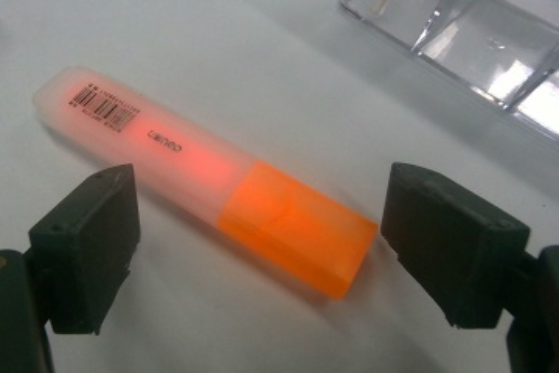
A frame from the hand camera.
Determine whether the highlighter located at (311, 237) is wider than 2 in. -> No.
